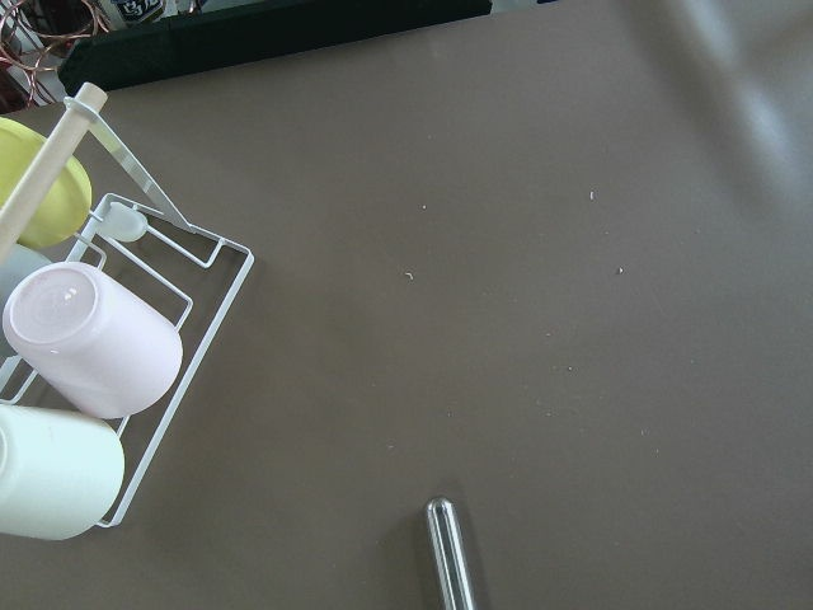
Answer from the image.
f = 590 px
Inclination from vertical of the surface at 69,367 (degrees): 25
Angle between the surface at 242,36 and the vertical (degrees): 9
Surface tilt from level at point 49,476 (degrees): 74
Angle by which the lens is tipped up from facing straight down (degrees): 16
